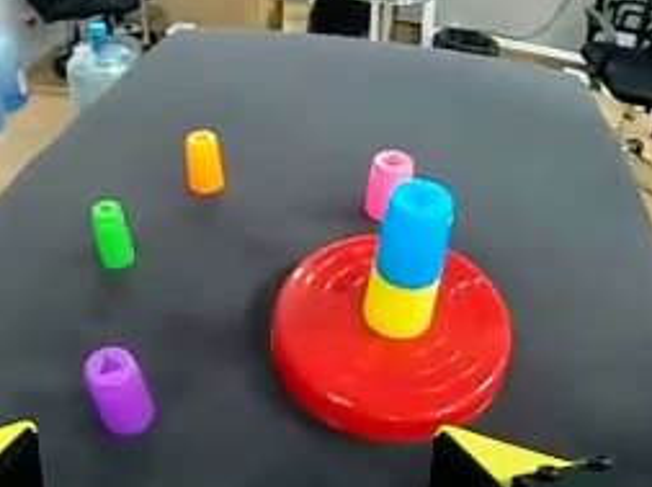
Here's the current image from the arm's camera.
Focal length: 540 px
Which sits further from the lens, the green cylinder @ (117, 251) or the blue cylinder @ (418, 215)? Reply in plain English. From the camera's viewpoint, the farther of the blue cylinder @ (418, 215) and the green cylinder @ (117, 251) is the green cylinder.
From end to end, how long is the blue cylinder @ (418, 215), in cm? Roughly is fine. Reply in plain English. A ruler laid along the blue cylinder @ (418, 215) would read about 7 cm.
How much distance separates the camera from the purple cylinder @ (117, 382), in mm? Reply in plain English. The purple cylinder @ (117, 382) has a depth from the camera of 313 mm.
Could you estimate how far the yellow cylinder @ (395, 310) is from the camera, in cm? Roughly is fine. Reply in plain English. The range from the camera to the yellow cylinder @ (395, 310) is 35 cm.
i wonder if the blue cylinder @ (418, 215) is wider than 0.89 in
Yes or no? yes
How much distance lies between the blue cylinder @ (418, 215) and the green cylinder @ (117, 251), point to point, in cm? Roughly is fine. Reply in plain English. Measured in 3D, the distance from the blue cylinder @ (418, 215) to the green cylinder @ (117, 251) is 27 cm.
